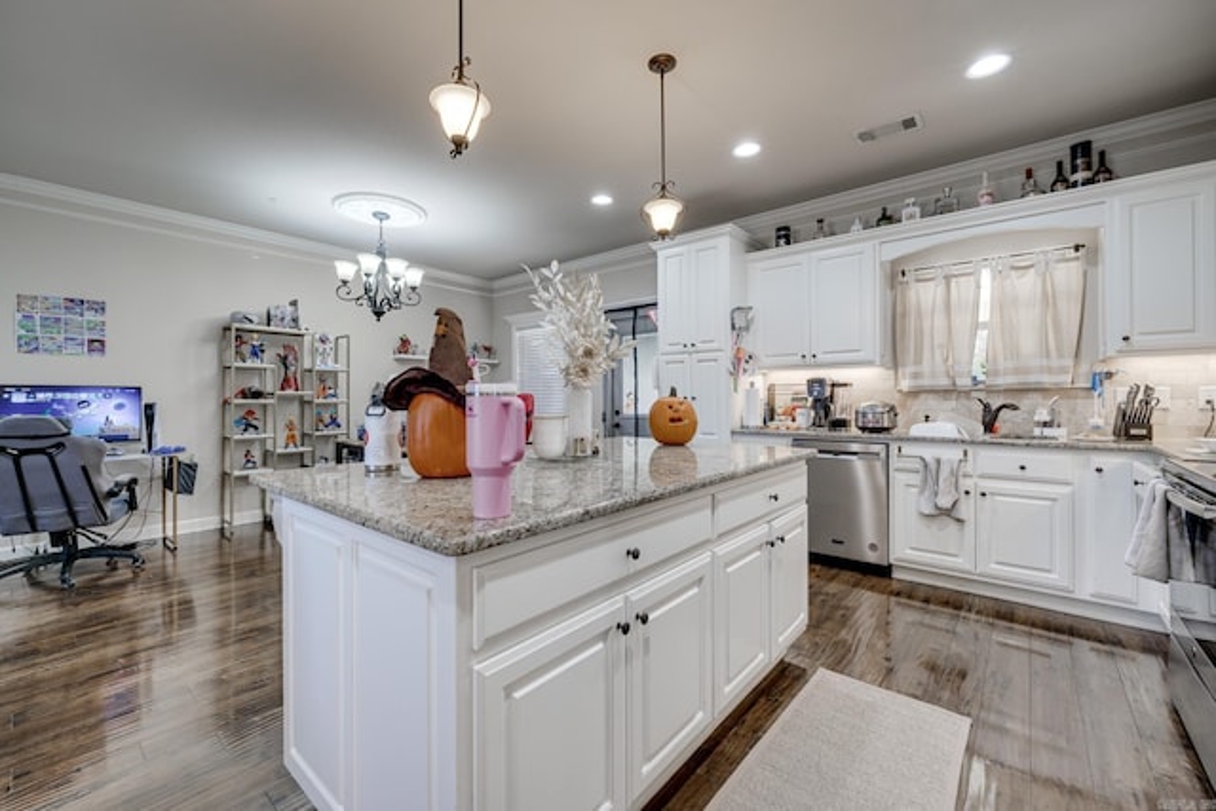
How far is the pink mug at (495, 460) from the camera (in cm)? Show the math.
Endpoints: (495, 384), (495, 520)
Physical span ≈ 26.7 cm
Apparent span = 520 - 384 = 136 px
Focal length ≈ 520 px
Distance from the camera = focal length * physical span / apparent span = 520 * 26.7 / 136 = 102.1 cm
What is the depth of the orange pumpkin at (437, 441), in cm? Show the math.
Endpoints: (436, 394), (436, 479)
Physical span ≈ 23.9 cm
Apparent span = 479 - 394 = 85 px
Distance from the camera = focal length * physical span / apparent span = 520 * 23.9 / 85 = 146.2 cm
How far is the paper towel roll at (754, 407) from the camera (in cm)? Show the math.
Endpoints: (753, 382), (753, 428)
Physical span ≈ 38.2 cm
Apparent span = 428 - 382 = 46 px
Distance from the camera = focal length * physical span / apparent span = 520 * 38.2 / 46 = 431.8 cm
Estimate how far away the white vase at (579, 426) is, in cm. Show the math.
Endpoints: (579, 386), (581, 456)
Physical span ≈ 27.7 cm
Apparent span = sqrt((581 - 579)^2 + (456 - 386)^2) = 70 px
Distance from the camera = focal length * physical span / apparent span = 520 * 27.7 / 70 = 205.8 cm
